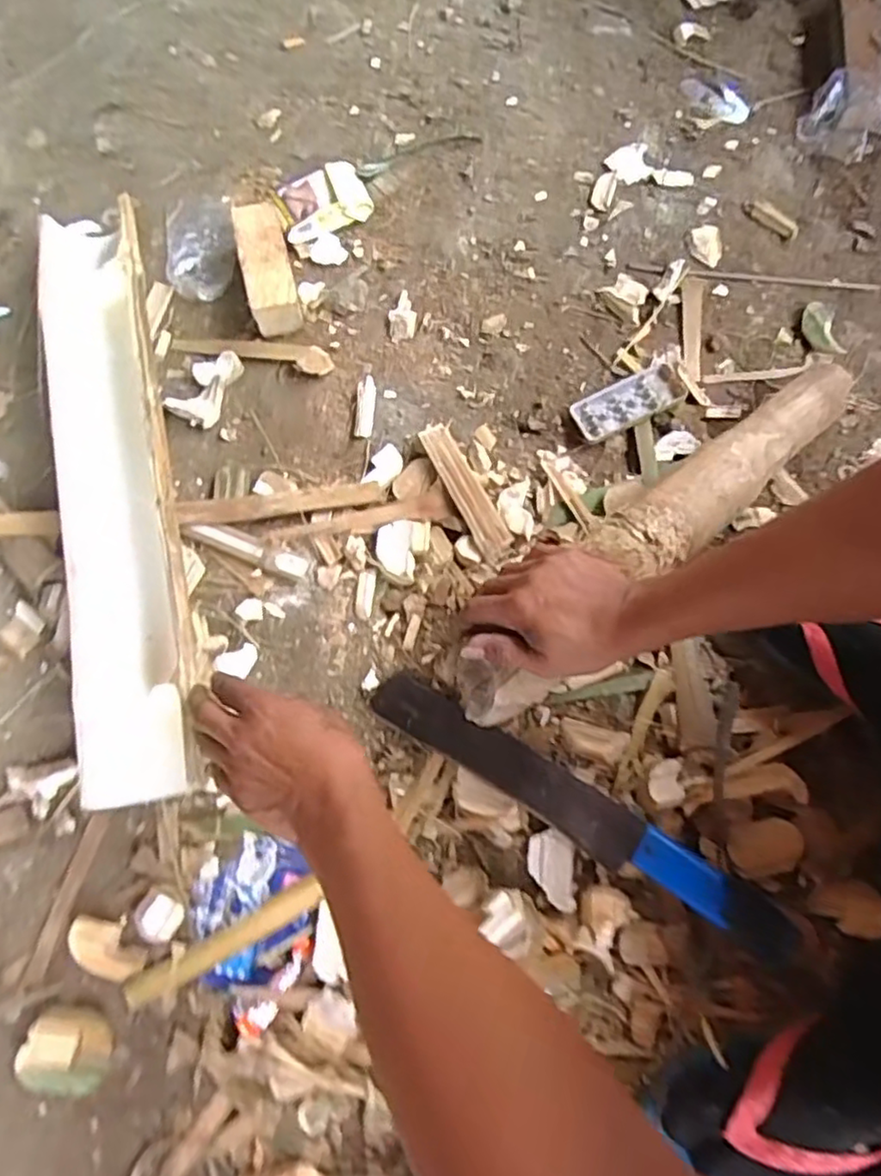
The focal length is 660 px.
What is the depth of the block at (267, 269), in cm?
67.2
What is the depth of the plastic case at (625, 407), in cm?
64.3
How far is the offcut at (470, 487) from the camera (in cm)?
60.8
